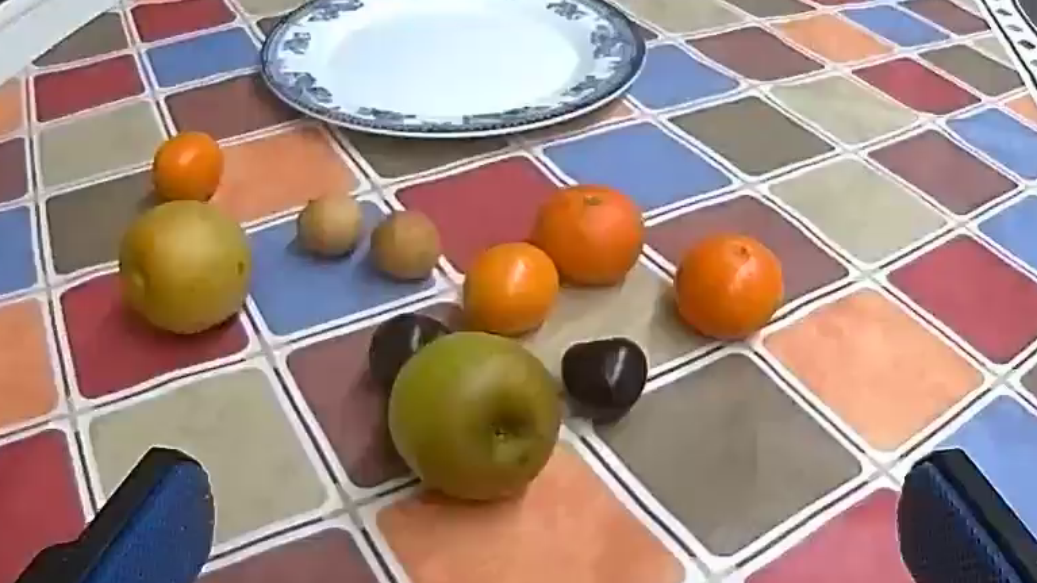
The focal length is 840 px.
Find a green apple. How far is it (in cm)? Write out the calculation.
Location: (472, 413)
Opposite edges: (391, 395), (557, 436)
Apparent size = √((557 − 391)² + (436 − 395)²) = 171 px
Actual size ≈ 4.8 cm
Distance from the camera = focal length × actual size ÷ apparent size = 840 × 4.8 ÷ 171 = 23.6 cm
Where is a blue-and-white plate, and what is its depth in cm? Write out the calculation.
Location: (457, 53)
Opposite edges: (261, 54), (642, 54)
Apparent size = 642 − 261 = 381 px
Actual size ≈ 21.7 cm
Distance from the camera = focal length × actual size ÷ apparent size = 840 × 21.7 ÷ 381 = 47.8 cm
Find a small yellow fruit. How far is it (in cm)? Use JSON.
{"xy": [329, 223], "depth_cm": 31.7}
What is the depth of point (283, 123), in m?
0.413
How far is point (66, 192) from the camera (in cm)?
35.3
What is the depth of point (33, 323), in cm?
28.2
